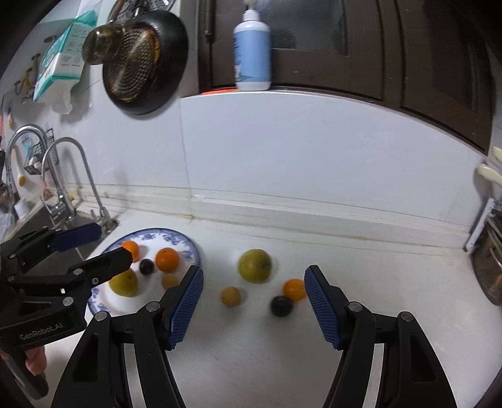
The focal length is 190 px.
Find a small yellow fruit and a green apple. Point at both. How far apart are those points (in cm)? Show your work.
Small yellow fruit: pixel (231, 296), depth ≈ 22.9 cm
Green apple: pixel (254, 265), depth ≈ 25.0 cm
Difference across the image ≈ 4.6 cm
Depth difference = 25.0 − 22.9 = 2.1 cm
Straight-line distance = √(difference across the image² + depth difference²) = √(4.6² + 2.1²) = 5.1 cm
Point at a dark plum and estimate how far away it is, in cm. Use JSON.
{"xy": [281, 305], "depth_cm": 21.7}
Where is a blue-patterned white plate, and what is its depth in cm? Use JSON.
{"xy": [188, 245], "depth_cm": 32.0}
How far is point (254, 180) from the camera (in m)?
0.345
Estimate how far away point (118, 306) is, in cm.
21.5
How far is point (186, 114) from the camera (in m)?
0.295
